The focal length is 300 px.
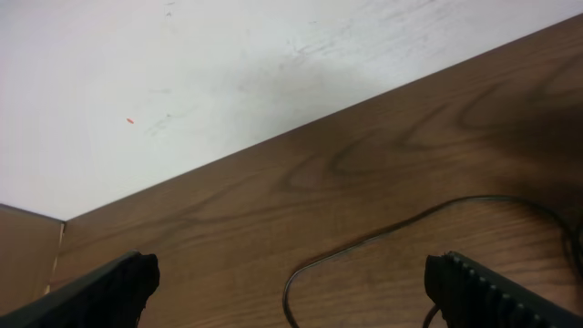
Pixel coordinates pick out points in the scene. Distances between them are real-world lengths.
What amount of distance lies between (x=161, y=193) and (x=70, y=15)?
35.6cm

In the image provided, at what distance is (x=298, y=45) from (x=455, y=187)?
287mm

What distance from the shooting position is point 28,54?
33.4 cm

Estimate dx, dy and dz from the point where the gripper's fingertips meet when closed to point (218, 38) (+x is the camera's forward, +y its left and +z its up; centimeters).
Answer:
(27.0, 9.3, 18.9)

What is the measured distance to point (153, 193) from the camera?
598 mm

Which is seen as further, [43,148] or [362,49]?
[43,148]

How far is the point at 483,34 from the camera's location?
0.444 meters

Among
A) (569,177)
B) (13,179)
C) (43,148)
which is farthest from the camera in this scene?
(13,179)

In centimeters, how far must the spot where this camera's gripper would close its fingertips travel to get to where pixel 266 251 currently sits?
37.9

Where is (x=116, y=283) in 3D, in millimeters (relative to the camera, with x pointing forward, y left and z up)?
(75, 45, -30)

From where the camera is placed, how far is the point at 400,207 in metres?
0.416

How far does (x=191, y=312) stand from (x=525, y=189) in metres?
0.502

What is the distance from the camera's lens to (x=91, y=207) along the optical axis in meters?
0.628

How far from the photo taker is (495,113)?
42.7cm

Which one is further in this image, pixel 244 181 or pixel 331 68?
pixel 244 181

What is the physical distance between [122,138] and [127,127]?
3.1 centimetres

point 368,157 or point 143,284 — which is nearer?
point 143,284

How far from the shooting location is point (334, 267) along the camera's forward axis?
16.23 inches

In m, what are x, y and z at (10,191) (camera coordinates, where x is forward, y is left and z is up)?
(0.534, 0.516, -0.050)

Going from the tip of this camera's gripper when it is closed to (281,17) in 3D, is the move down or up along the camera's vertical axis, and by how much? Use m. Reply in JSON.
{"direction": "up", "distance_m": 0.212}

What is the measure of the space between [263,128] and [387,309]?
33.8cm

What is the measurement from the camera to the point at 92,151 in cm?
48.8

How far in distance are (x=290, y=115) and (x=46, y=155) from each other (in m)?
0.404

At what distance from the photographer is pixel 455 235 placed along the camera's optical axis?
0.377 metres

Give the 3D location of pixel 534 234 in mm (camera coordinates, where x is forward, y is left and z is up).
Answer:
(348, -286, -83)

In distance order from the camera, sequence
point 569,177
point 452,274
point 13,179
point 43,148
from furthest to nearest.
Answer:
1. point 13,179
2. point 43,148
3. point 569,177
4. point 452,274

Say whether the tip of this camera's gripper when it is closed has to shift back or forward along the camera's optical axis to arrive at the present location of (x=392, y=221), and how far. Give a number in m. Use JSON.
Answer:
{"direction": "forward", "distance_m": 0.316}
